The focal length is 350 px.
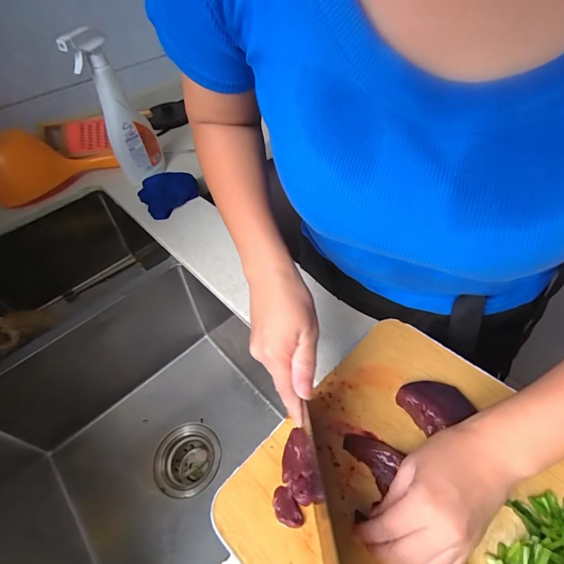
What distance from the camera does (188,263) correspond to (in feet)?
1.83

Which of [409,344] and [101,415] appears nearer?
[409,344]

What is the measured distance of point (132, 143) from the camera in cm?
67.5

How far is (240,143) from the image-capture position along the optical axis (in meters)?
0.35

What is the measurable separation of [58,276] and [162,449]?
0.59 m

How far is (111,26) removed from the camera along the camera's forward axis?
0.84 metres

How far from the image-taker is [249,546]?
302mm

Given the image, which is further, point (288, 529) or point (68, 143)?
point (68, 143)

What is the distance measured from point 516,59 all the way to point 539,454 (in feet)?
0.85

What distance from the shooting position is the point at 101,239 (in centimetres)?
104.0

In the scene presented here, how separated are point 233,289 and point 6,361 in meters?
0.33

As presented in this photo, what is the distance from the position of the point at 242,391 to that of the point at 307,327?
37.9cm

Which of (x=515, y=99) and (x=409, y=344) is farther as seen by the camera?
(x=409, y=344)

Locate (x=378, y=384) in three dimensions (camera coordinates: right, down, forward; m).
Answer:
(0.107, 0.114, 0.386)

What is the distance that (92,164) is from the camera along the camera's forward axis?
734 millimetres

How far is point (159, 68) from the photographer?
0.95 metres

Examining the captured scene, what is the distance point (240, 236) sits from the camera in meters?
0.34

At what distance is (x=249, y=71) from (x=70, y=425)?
0.60m

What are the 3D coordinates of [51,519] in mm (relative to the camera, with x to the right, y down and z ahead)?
(-388, 401, 588)

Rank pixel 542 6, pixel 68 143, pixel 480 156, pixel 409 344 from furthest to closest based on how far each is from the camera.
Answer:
pixel 68 143 > pixel 409 344 > pixel 480 156 > pixel 542 6

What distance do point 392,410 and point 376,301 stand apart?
12.4 centimetres

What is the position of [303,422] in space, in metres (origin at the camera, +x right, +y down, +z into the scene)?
(0.019, 0.127, 0.316)

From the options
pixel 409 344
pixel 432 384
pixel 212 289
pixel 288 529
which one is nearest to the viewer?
pixel 288 529
